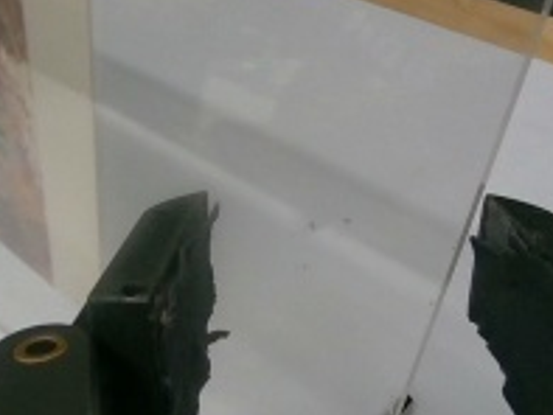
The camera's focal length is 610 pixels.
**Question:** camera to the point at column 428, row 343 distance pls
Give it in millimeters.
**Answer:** The depth is 231 millimeters.

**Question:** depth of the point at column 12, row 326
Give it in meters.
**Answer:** The point at column 12, row 326 sits about 0.241 meters away.

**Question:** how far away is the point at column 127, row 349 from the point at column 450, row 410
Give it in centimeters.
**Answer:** About 16.8 centimeters.

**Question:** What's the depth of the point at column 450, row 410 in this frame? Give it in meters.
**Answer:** Its depth is about 0.212 meters.

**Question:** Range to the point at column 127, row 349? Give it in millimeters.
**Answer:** It's about 74 millimeters away.

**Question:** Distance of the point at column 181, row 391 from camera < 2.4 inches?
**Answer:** nope

